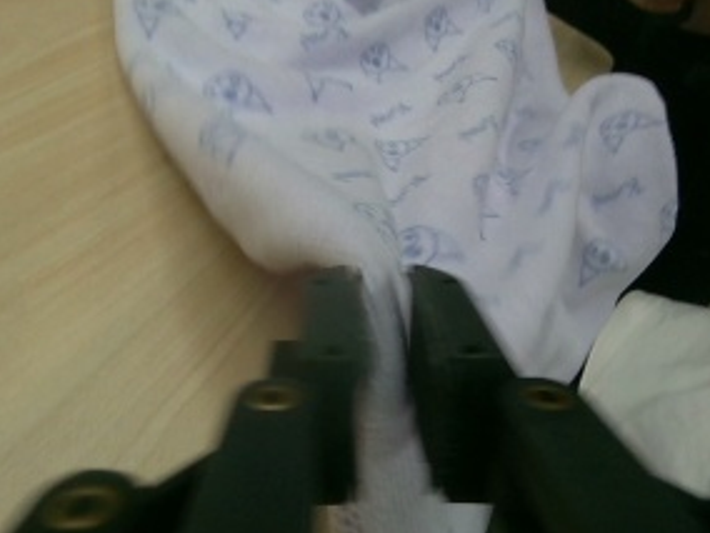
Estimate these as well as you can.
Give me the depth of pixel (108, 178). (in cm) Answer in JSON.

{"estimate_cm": 19.5}

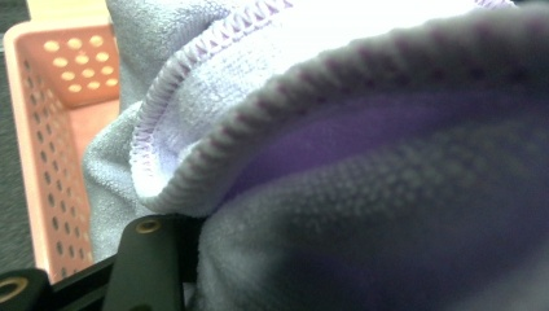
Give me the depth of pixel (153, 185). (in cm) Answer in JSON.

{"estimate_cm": 8.2}

